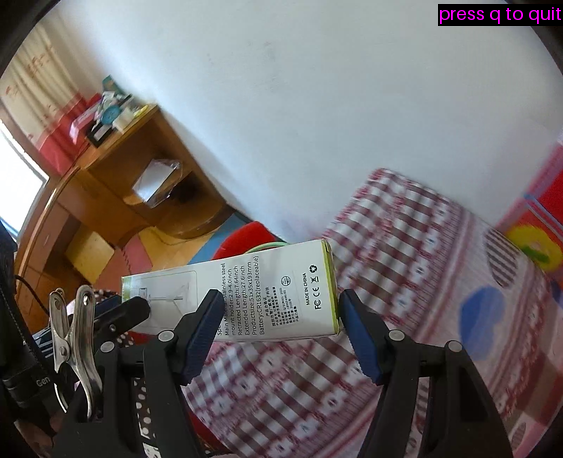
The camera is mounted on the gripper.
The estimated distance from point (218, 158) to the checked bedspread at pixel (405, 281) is 695 mm.
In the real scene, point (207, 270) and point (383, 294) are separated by 165 mm, point to point.
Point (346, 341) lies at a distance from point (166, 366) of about 172 mm.
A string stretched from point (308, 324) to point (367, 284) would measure 123 mm.
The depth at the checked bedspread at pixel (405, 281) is 193 mm.
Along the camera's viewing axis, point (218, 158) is 701 mm out.
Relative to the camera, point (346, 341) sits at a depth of 184 mm.
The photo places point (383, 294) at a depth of 195 mm.
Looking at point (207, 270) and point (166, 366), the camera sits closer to point (166, 366).
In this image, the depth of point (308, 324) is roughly 105 mm.
